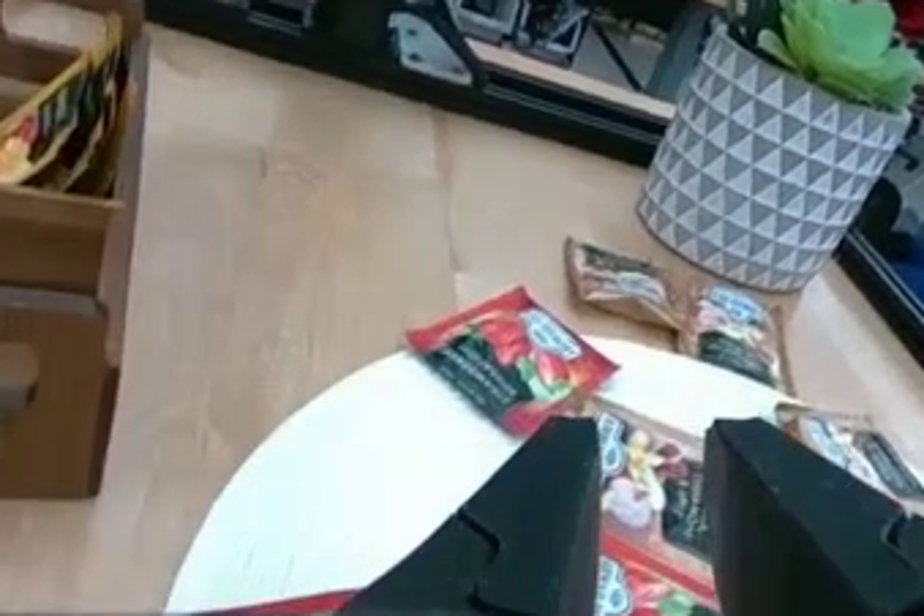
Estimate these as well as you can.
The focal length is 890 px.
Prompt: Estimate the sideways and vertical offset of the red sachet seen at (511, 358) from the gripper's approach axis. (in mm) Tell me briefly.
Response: It's 32 millimeters left and 101 millimeters down.

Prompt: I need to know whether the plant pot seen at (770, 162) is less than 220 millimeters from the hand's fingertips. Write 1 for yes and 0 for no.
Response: 0

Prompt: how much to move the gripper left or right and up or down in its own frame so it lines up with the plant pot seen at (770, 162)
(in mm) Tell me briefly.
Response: Shift 105 millimeters right and 53 millimeters down.

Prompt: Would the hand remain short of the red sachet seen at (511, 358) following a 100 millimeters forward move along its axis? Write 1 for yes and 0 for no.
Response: 1

